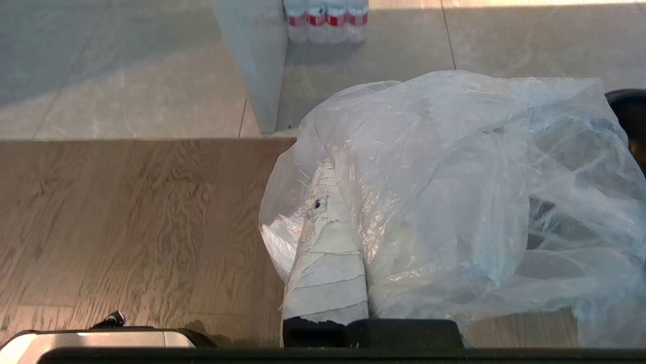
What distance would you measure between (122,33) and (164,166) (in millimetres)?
633

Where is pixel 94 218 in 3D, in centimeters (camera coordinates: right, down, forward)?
(-57.4, 8.8, 80.8)

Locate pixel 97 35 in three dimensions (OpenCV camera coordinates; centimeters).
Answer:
(-81.1, -52.9, 115.4)

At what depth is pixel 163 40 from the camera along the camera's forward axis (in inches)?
44.03

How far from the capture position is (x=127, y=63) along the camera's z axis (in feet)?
3.516

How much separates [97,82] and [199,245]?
702 mm

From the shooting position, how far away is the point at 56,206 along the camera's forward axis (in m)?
0.830

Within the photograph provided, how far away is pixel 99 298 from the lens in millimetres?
720

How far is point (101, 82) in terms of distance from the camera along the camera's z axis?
3.408 feet

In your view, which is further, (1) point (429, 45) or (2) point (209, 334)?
(1) point (429, 45)

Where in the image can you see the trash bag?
[454, 192]

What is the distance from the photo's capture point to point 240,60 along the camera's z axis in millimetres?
674

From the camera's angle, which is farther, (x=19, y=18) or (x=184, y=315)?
(x=19, y=18)

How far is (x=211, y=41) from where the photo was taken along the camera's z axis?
3.614 feet

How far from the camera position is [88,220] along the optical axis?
806 mm

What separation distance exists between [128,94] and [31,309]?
62.7 cm

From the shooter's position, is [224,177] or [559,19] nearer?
[224,177]

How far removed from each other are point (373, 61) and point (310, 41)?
21.9 centimetres
